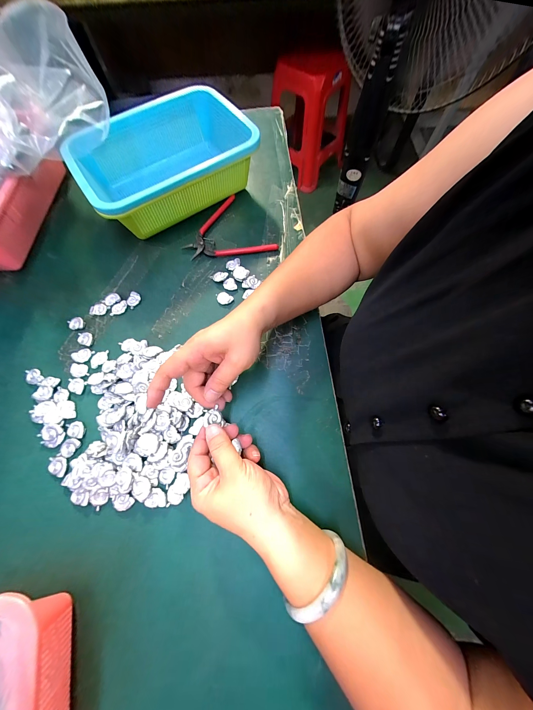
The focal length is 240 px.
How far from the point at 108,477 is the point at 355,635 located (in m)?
0.27

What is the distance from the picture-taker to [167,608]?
23.2cm

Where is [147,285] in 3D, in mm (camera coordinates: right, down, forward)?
(-186, -108, 368)

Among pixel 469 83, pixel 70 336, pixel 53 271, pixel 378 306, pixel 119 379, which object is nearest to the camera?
pixel 378 306

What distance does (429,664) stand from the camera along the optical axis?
16.6 centimetres

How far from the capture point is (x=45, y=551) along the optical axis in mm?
251

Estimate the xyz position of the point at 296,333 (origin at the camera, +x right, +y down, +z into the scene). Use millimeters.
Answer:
(41, -30, 325)

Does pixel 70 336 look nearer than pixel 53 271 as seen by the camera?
Yes

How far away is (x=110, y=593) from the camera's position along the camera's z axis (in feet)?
0.78

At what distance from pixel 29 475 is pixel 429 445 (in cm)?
41.5

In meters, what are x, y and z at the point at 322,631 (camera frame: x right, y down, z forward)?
(0.042, 0.208, 0.177)

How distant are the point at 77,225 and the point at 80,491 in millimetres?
424

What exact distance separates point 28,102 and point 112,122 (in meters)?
0.14

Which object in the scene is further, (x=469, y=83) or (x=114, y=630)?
(x=469, y=83)

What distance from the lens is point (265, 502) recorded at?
19.6 centimetres

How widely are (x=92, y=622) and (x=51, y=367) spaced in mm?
292

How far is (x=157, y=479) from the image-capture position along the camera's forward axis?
268mm

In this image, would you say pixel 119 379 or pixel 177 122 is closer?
pixel 119 379

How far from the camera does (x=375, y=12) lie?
1.205ft

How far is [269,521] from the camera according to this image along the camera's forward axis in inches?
7.55

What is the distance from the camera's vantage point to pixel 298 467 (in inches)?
10.59

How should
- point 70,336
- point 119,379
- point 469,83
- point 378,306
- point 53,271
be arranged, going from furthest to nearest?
1. point 469,83
2. point 53,271
3. point 70,336
4. point 119,379
5. point 378,306

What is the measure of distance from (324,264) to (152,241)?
0.955 feet
